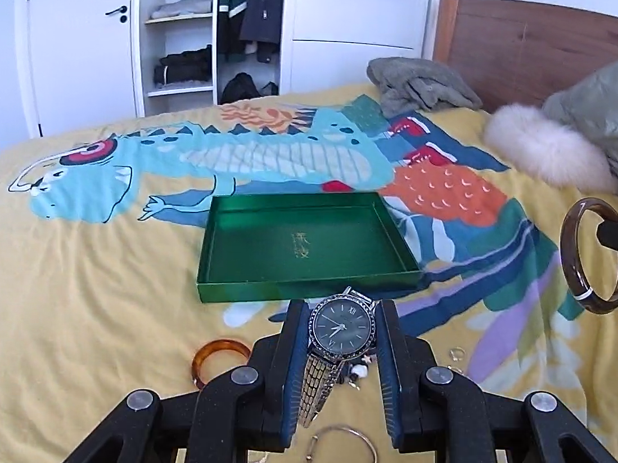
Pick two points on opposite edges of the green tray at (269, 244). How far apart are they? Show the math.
True span ≈ 31.1 cm
Edges: (202, 249), (404, 241)
Span in the image = √((404 − 202)² + (249 − 241)²) = 202 px
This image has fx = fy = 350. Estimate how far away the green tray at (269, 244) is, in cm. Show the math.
Depth = focal length × true span / span in the image = 350 × 31.1 / 202 = 53.9 cm
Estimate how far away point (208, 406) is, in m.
0.061
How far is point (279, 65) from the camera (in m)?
1.555
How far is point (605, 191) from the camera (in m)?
0.505
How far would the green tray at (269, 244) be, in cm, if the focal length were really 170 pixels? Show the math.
Depth = focal length × true span / span in the image = 170 × 31.1 / 202 = 26.2 cm
